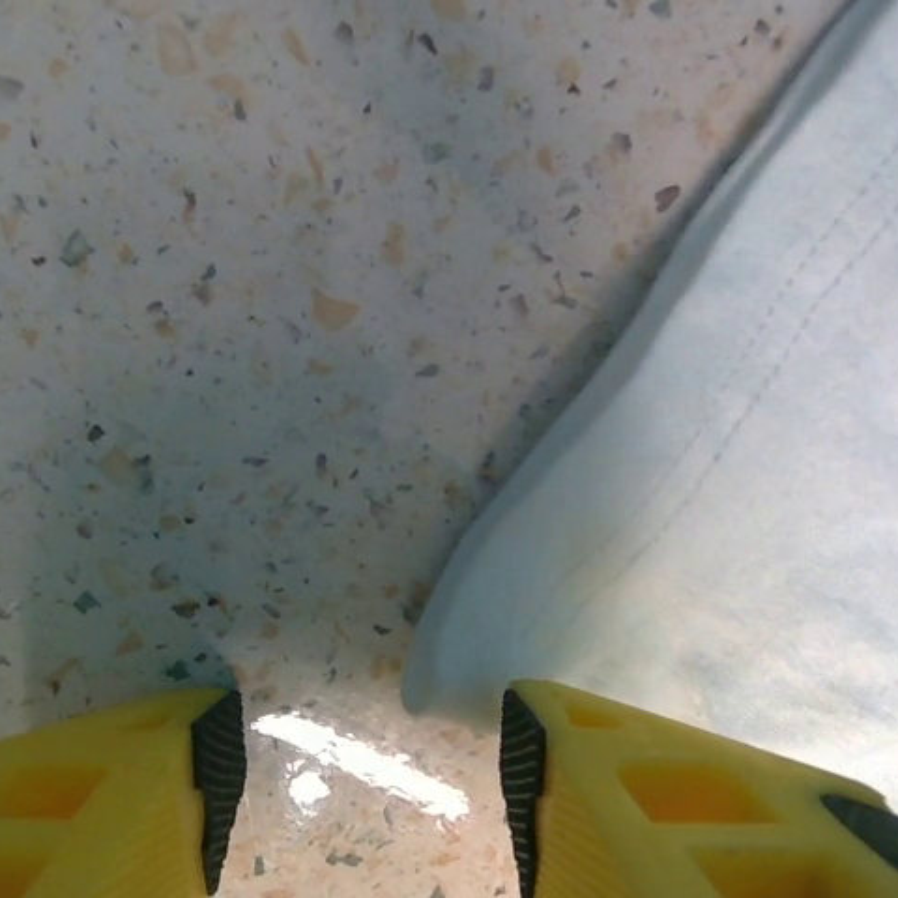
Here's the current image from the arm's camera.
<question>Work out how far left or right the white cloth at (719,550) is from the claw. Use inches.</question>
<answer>Roughly 1.9 inches to the right.</answer>
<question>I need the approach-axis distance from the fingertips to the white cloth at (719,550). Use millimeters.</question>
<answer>17 millimeters or so.</answer>
